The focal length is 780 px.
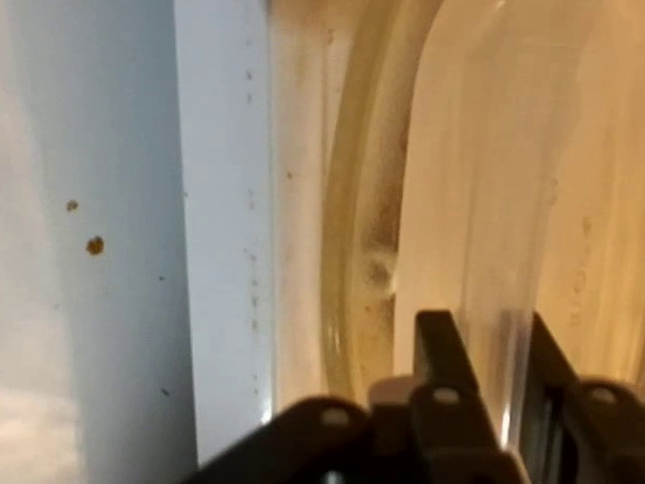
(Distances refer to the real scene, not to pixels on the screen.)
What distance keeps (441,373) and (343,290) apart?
7.3 cm

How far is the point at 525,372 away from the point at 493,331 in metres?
0.022

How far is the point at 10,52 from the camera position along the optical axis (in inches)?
7.89

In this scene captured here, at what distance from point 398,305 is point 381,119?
51 millimetres

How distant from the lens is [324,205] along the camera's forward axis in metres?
0.200

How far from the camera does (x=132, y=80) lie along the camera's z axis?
0.226m

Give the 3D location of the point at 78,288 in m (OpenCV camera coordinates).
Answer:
(-0.071, 0.014, 0.228)

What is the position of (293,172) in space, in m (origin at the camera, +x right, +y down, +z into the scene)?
(-0.007, -0.017, 0.193)

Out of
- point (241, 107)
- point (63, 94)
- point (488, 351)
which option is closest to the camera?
point (488, 351)

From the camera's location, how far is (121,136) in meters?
0.227

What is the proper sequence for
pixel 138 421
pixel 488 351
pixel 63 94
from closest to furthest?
pixel 488 351 < pixel 63 94 < pixel 138 421

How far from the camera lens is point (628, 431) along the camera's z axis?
0.116 meters

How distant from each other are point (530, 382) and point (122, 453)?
155mm

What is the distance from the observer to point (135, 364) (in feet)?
0.812

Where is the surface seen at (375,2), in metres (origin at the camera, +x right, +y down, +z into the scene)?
(0.013, -0.059, 0.196)

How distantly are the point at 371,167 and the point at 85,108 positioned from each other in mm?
81

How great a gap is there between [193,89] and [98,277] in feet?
0.219

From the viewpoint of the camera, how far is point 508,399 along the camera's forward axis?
15.8 centimetres

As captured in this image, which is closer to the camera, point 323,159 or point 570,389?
point 570,389

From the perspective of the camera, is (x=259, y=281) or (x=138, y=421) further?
(x=138, y=421)

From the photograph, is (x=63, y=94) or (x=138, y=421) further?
(x=138, y=421)

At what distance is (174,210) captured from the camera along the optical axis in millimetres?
246

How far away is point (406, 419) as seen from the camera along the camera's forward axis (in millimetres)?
128
